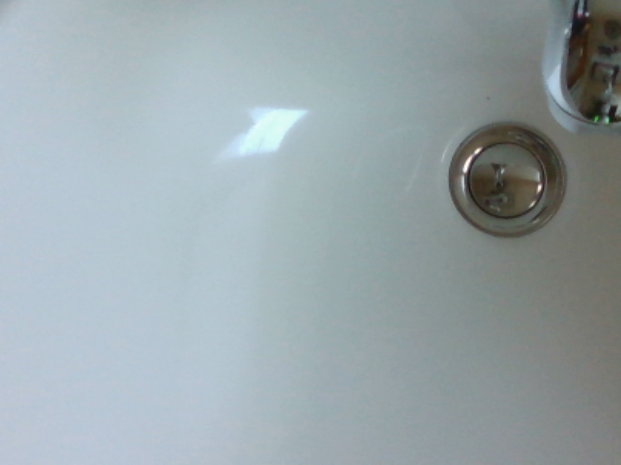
Query: Can you see whether the spot at (x=142, y=69) or the spot at (x=428, y=217) is farther from the camera?
A: the spot at (x=428, y=217)
B: the spot at (x=142, y=69)
Result: A
Query: Of the spot at (x=328, y=174) and the spot at (x=3, y=273), which lies nearer to the camera?
A: the spot at (x=328, y=174)
B: the spot at (x=3, y=273)
Result: B
Query: Based on this photo, what's the distance between the spot at (x=142, y=69) and the spot at (x=607, y=303)?
A: 24.5 cm
B: 52.7 cm
Result: A
Query: Not the pixel distance, the real one: how far is the spot at (x=428, y=217) from the spot at (x=328, y=174)?
A: 5.6 cm
B: 8.8 cm
Result: A
